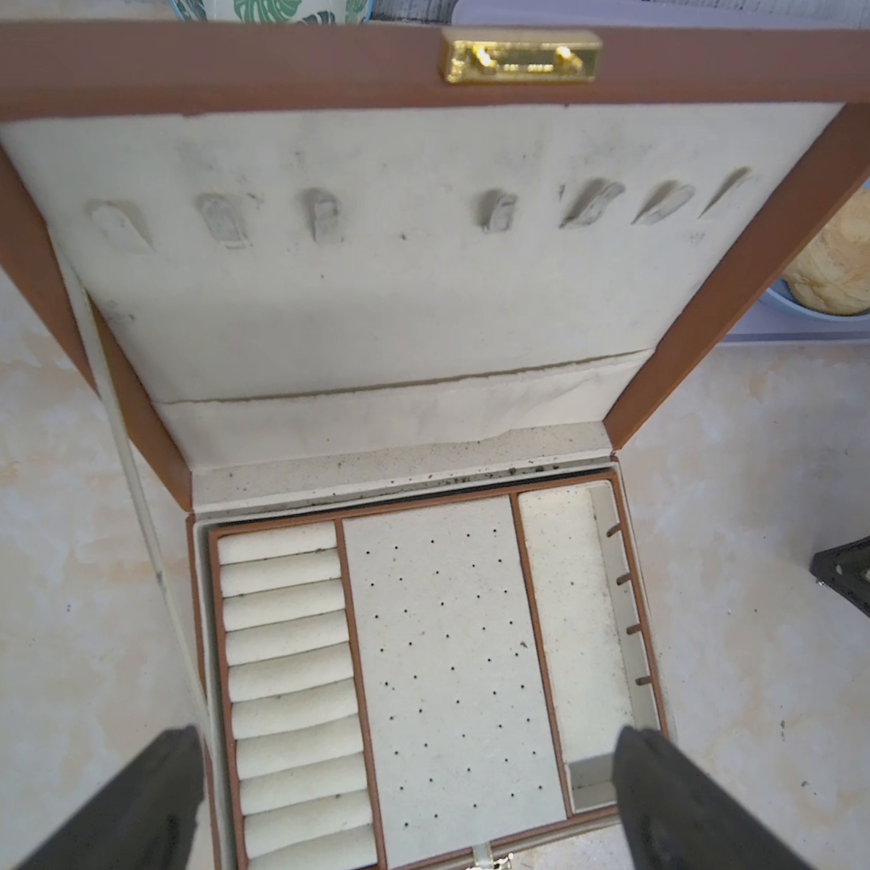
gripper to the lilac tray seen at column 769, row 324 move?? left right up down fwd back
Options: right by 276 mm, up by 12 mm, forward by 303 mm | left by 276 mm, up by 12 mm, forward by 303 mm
right by 276 mm, up by 12 mm, forward by 303 mm
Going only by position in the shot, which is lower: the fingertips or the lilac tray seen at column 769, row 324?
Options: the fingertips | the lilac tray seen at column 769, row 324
the fingertips
